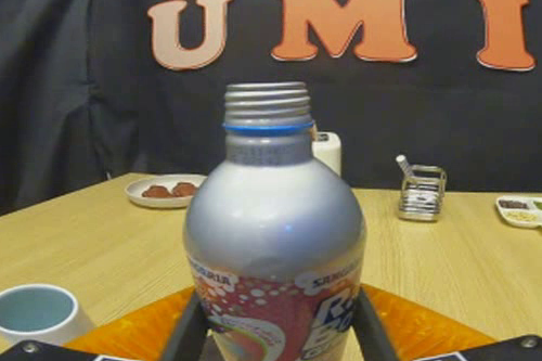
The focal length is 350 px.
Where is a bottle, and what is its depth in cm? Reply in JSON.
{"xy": [272, 222], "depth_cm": 10.2}
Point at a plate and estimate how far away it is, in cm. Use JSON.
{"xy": [176, 201], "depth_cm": 71.1}
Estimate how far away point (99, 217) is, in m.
0.651
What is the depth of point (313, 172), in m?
0.114
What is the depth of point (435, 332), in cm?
9.6
